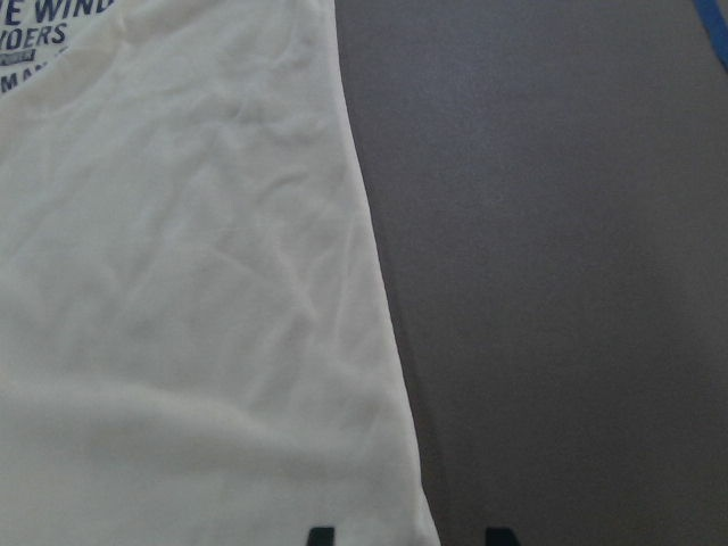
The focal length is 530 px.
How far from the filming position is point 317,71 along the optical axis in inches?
9.11

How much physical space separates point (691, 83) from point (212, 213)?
202 mm

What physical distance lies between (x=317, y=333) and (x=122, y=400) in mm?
69

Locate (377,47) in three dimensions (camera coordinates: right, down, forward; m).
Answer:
(0.005, -0.100, 0.234)

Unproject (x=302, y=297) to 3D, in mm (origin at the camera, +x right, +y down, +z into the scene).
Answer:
(-23, 9, 188)

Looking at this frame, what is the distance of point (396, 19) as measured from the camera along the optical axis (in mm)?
240

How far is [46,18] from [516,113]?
0.226 metres

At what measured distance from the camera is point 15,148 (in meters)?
0.221

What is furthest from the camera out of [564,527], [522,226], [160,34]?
[160,34]

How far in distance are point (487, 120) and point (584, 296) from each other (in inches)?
3.22

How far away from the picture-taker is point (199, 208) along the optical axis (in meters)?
0.206

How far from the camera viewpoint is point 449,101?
0.220m

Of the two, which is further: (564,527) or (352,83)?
(352,83)

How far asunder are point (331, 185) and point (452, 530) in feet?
0.420

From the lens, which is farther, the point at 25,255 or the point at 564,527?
the point at 25,255

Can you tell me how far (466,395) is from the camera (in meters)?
0.174

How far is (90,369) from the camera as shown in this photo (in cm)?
18.2

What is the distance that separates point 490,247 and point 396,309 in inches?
1.67

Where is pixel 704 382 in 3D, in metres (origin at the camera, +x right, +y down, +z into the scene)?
(0.111, 0.036, 0.171)

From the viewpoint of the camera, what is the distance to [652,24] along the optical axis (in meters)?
0.230

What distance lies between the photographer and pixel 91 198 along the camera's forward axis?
0.210 metres

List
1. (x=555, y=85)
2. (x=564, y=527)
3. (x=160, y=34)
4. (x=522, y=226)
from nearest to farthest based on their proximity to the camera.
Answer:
(x=564, y=527) → (x=522, y=226) → (x=555, y=85) → (x=160, y=34)
